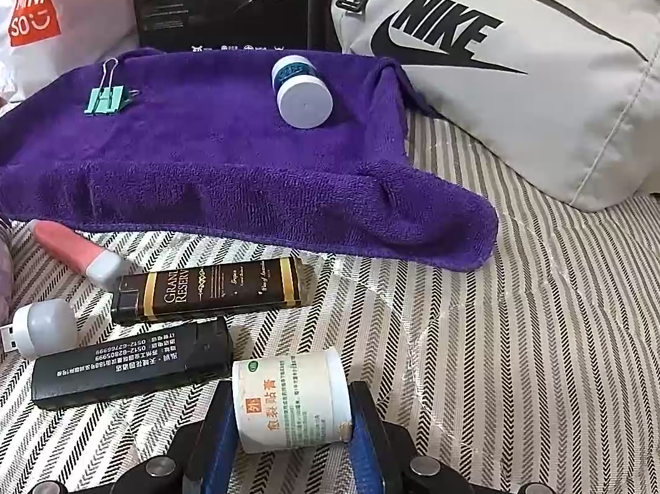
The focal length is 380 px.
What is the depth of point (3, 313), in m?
0.143
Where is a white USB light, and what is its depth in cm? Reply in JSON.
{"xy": [40, 328], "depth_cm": 12.2}
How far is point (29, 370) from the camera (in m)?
0.131
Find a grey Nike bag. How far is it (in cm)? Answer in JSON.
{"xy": [533, 60], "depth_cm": 16.4}
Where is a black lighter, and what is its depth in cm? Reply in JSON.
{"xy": [130, 365], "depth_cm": 12.2}
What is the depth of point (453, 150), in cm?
23.7
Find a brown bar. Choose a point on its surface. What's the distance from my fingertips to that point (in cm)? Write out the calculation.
Where the fingertips would meet: at (295, 402), depth ≈ 12.9 cm
Brown bar: at (208, 290), depth ≈ 14.6 cm
Forward = object depth - fingertip depth = 14.6 - 12.9 = 1.7 cm
Right of the fingertips ≈ -3.3 cm
Down from the fingertips ≈ -3.9 cm
Total distance = √(forward² + right² + down²) = √(1.7² + (-3.3)² + (-3.9)²) = 5.4 cm
